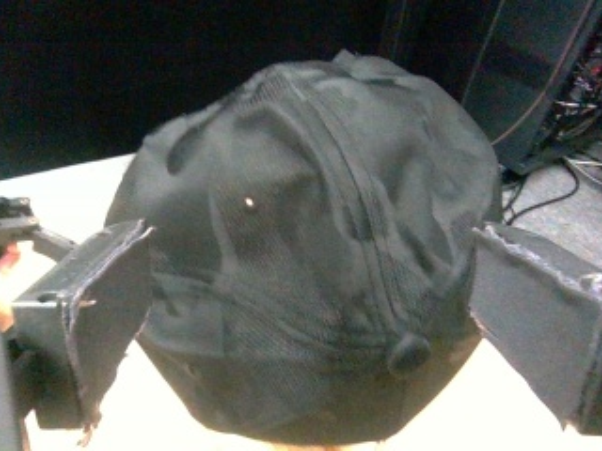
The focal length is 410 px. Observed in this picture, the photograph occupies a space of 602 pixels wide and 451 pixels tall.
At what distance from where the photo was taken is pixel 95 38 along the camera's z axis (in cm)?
96.7

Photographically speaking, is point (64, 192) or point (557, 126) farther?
point (557, 126)

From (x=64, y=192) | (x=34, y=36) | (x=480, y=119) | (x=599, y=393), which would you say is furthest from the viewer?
(x=480, y=119)

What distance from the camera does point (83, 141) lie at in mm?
1118

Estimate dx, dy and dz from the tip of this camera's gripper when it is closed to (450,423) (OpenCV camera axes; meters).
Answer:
(0.117, 0.149, 0.216)

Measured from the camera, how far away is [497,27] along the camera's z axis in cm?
131.2

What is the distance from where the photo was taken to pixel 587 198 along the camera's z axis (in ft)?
5.38

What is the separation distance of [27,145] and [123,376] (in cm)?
99.2

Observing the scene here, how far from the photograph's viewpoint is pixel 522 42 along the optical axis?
1.29 metres

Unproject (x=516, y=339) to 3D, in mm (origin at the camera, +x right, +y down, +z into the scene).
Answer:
(42, 23, 84)

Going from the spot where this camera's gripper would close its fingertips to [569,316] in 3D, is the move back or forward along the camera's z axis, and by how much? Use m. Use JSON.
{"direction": "back", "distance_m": 0.041}

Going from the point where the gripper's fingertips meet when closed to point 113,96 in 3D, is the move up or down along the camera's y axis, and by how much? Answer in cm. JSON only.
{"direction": "up", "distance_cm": 36.0}

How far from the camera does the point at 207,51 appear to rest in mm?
1137

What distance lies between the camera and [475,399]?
0.35m

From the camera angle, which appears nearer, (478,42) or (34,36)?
(34,36)

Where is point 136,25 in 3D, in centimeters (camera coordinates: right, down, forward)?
(-41.7, -50.7, 99.9)

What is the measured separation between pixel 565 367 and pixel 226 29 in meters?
1.22

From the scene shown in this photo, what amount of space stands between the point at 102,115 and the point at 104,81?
0.320 ft

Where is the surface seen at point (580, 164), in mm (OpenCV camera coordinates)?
(1170, -257, 1808)

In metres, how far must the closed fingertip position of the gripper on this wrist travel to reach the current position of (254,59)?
1.23

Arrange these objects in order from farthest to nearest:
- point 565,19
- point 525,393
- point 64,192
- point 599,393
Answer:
point 565,19 → point 64,192 → point 525,393 → point 599,393

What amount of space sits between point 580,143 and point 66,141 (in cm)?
193.6

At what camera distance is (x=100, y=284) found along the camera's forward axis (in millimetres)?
70

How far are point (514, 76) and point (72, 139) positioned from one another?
4.481 feet

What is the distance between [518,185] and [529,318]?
176.1 centimetres

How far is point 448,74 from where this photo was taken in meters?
1.47

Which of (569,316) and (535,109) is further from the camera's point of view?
(535,109)
